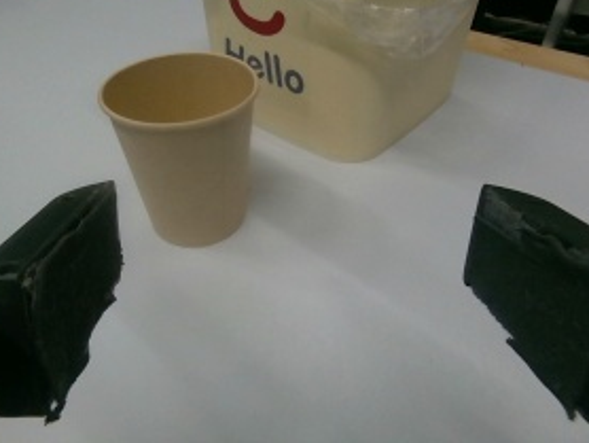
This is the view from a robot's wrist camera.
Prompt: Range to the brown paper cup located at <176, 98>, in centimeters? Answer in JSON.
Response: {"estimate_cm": 25.3}

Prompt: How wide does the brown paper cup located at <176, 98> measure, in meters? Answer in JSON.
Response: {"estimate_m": 0.057}

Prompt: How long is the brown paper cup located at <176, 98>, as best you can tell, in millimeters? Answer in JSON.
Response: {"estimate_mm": 100}

